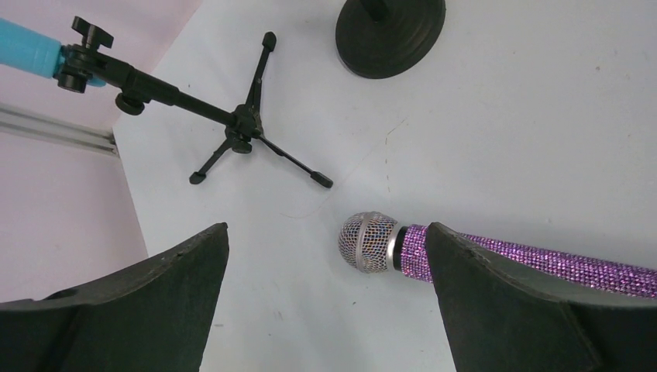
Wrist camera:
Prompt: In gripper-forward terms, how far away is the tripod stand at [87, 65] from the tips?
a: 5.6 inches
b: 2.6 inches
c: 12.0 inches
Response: a

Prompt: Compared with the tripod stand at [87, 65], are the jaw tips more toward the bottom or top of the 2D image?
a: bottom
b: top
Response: a

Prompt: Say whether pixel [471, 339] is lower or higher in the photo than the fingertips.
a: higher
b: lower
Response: b

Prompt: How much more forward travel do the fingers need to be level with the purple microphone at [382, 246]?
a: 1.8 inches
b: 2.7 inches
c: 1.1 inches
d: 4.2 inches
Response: a

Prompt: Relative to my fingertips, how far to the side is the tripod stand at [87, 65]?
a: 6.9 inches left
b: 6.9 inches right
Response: a

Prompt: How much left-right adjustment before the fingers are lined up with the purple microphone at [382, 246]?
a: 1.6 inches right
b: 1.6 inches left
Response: a

